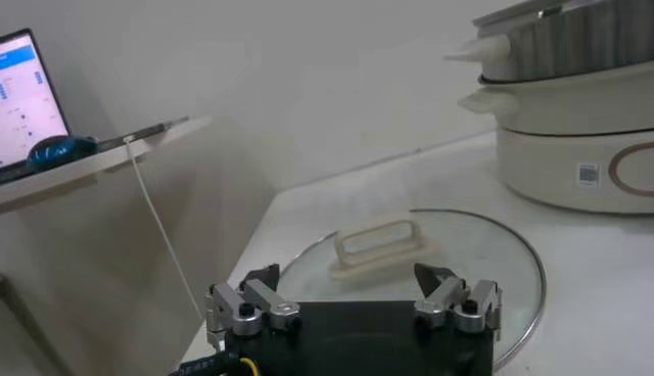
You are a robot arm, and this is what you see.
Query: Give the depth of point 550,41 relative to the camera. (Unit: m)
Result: around 0.300 m
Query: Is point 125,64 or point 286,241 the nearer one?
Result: point 286,241
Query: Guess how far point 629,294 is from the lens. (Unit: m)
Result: around 0.247 m
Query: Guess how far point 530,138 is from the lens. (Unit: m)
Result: around 0.362 m
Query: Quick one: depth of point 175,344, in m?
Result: around 0.977 m
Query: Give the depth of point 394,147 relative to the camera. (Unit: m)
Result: around 0.720 m
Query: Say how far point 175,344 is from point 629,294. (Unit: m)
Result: around 1.055 m
